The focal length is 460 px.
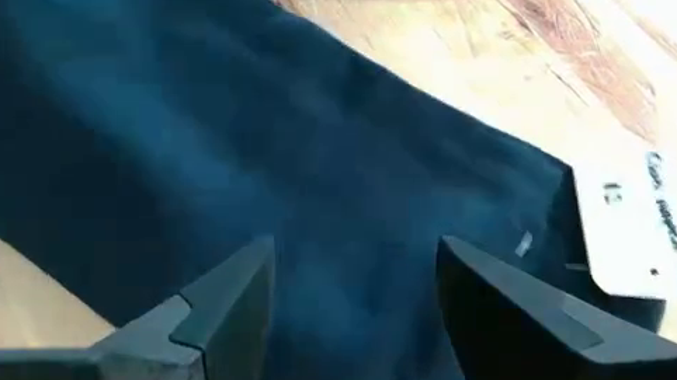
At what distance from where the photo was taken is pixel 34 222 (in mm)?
137

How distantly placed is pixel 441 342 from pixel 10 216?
0.458 feet

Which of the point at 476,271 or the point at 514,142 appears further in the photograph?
the point at 514,142

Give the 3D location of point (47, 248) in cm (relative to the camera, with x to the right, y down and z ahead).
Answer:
(-9.1, 1.8, 13.7)

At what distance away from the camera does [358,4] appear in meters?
0.193

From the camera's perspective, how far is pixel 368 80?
163 millimetres

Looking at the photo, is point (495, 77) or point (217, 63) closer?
point (217, 63)

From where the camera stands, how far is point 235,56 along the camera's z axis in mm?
158

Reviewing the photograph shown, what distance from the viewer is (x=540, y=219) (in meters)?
0.157

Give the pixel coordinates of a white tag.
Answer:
(645,216)

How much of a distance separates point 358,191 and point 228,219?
0.043 metres

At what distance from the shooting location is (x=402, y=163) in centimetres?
15.5

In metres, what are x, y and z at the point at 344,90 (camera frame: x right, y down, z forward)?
(0.002, -0.035, 0.162)

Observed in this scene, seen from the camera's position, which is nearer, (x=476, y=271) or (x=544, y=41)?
(x=476, y=271)

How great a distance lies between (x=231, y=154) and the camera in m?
0.148

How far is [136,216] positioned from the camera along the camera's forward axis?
136 millimetres

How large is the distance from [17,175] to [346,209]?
10.4cm

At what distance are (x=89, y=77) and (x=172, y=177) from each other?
43 millimetres
